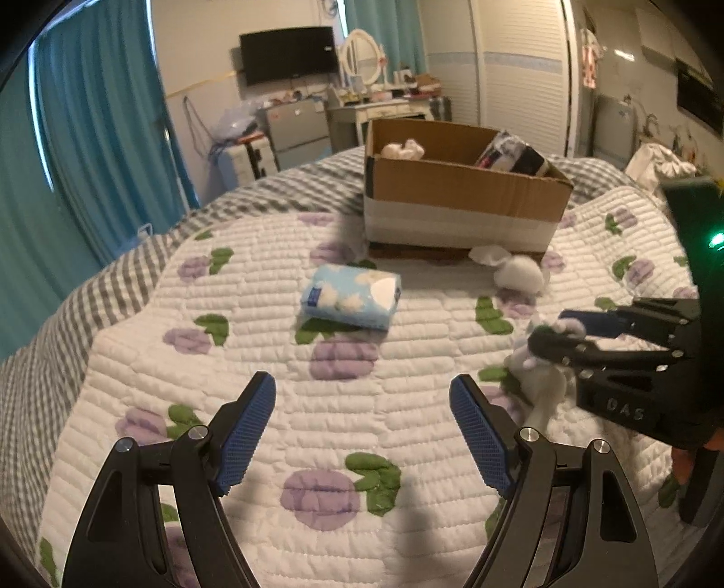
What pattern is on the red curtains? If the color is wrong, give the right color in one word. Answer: Blue
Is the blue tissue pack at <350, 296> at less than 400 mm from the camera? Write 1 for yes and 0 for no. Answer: 1
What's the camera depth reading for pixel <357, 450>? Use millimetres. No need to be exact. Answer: 158 mm
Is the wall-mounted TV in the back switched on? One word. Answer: No
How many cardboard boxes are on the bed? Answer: Just one.
